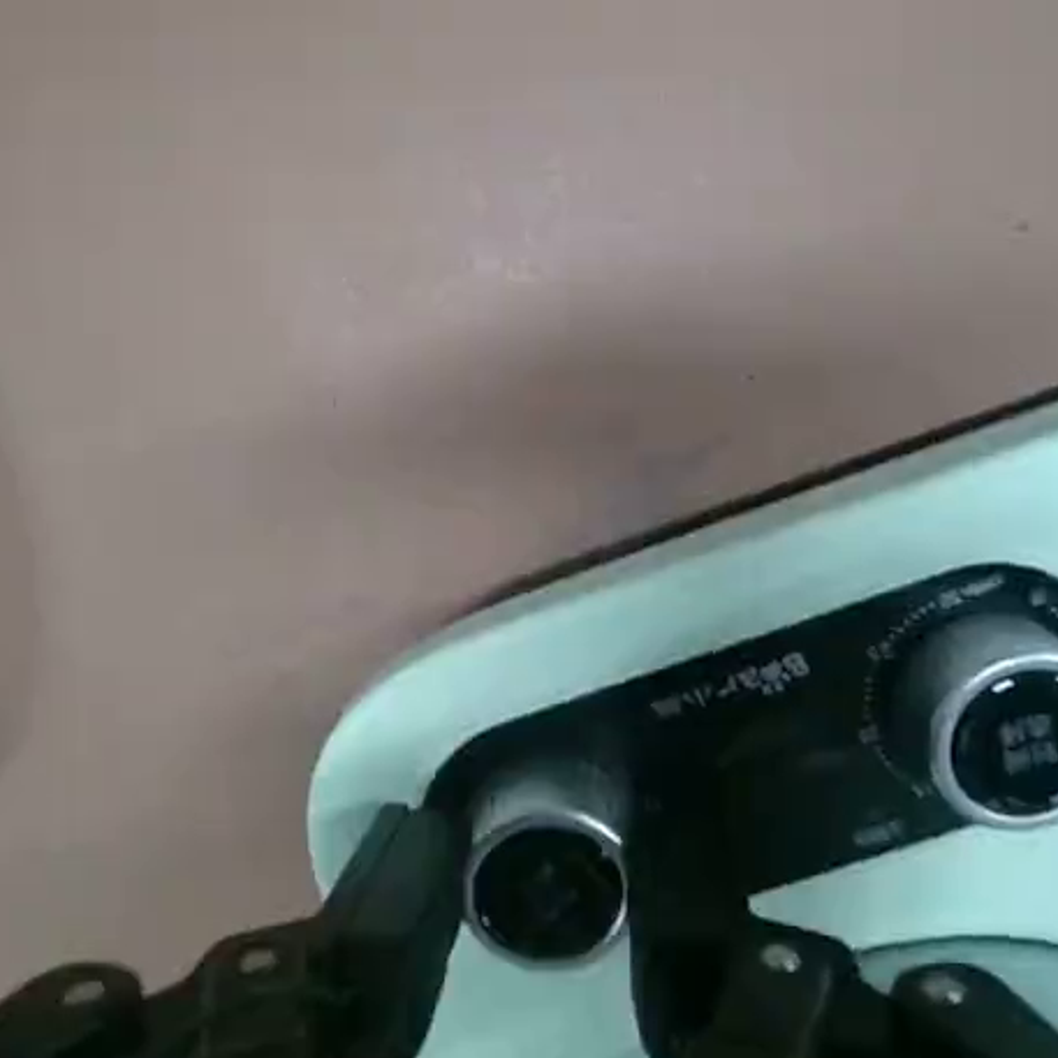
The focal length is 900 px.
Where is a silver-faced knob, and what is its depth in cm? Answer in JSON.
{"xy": [545, 876], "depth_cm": 15.3}
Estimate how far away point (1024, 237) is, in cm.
19.7
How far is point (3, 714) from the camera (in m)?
0.23
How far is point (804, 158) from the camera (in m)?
0.19
